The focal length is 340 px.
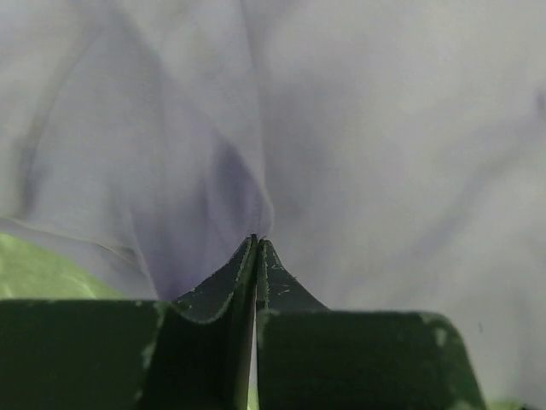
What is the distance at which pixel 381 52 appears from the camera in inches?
6.89

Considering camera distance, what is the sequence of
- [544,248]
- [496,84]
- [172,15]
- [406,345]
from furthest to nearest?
[544,248] → [496,84] → [172,15] → [406,345]

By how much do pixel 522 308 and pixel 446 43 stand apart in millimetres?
187

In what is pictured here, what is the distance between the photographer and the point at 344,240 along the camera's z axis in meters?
0.200

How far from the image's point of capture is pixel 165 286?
19.0cm

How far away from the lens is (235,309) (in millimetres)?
76

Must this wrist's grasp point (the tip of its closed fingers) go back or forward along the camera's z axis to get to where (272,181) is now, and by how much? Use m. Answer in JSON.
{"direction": "forward", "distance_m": 0.036}

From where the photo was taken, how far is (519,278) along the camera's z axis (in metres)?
0.224

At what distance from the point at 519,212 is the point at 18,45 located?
11.48 inches

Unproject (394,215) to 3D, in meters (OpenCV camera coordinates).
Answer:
(0.074, 0.005, 0.200)

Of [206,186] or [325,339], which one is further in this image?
[206,186]

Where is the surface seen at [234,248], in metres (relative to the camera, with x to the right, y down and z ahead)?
(-0.021, 0.023, 0.188)

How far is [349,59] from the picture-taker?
174mm

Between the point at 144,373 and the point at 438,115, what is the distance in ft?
0.662

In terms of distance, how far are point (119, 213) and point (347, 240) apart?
13.0 cm

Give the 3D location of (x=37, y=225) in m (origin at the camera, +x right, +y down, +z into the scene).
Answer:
(-0.122, 0.009, 0.172)

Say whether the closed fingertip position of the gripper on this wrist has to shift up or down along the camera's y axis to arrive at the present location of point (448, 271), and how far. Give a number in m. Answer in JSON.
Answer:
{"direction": "down", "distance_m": 0.024}

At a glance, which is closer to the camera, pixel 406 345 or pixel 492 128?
pixel 406 345

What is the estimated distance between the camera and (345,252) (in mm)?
202

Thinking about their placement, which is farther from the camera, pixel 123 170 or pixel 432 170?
pixel 432 170

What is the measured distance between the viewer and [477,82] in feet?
0.610

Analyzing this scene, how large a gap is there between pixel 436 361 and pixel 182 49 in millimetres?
168

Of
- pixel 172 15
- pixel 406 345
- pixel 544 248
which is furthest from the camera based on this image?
pixel 544 248

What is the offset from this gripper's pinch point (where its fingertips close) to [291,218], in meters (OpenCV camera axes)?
(0.017, -0.011, 0.043)

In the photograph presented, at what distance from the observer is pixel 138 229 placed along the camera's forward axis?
7.11 inches

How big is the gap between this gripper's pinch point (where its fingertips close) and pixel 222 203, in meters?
0.043

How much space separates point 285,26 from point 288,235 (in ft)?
0.362
